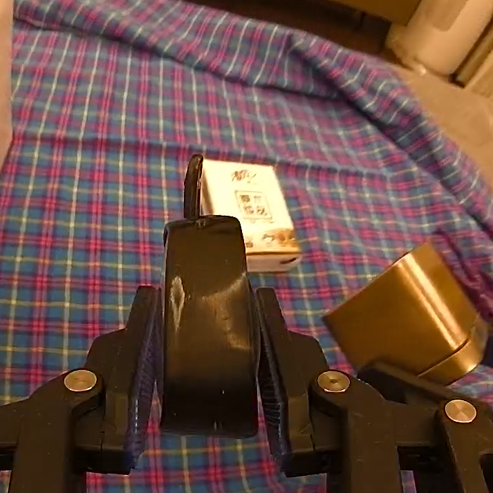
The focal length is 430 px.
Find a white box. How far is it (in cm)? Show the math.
Position in the image: (240, 191)
Opposite edges: (230, 163), (264, 271)
Apparent size = sqrt((264 - 230)^2 + (271 - 163)^2) = 113 px
Actual size: about 7.5 cm
Depth = focal length * actual size / apparent size = 430 * 7.5 / 113 = 28.5 cm
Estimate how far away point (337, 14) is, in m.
1.721
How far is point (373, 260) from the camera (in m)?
0.296
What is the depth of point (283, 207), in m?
0.274
